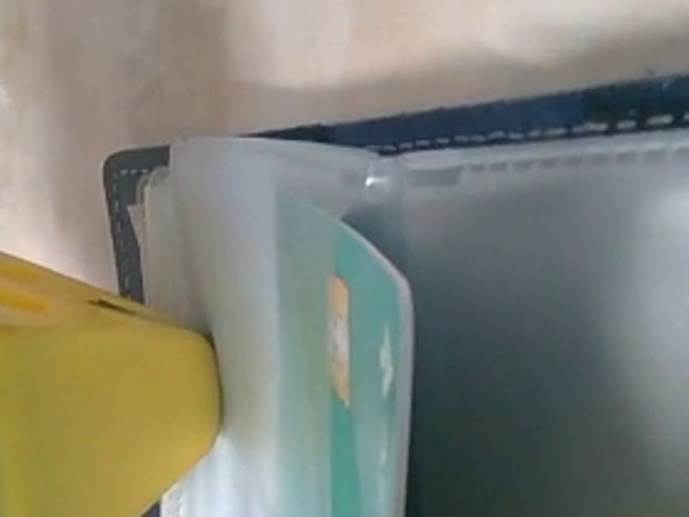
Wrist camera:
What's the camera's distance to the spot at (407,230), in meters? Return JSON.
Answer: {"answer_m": 0.102}
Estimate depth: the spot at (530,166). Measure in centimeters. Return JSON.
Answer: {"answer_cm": 8.7}
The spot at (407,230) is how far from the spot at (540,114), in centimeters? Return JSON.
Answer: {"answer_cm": 2.2}
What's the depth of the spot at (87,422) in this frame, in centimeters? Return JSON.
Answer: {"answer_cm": 10.8}
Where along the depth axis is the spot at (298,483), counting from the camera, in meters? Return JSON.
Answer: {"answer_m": 0.121}
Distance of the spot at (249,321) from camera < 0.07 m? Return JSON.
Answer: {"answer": false}
